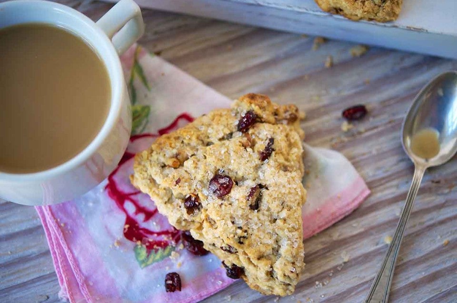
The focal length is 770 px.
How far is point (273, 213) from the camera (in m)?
0.37
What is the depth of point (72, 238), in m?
0.40
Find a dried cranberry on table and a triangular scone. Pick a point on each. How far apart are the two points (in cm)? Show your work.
Dried cranberry on table: at (193, 244), depth ~ 39.6 cm
Triangular scone: at (235, 188), depth ~ 37.5 cm
Difference across the image ~ 3.7 cm
Depth difference = 39.6 - 37.5 = 2.1 cm
Distance = sqrt(difference across the image**2 + depth difference**2) = sqrt(3.7**2 + 2.1**2) = 4.3 cm
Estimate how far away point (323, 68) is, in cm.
43.9
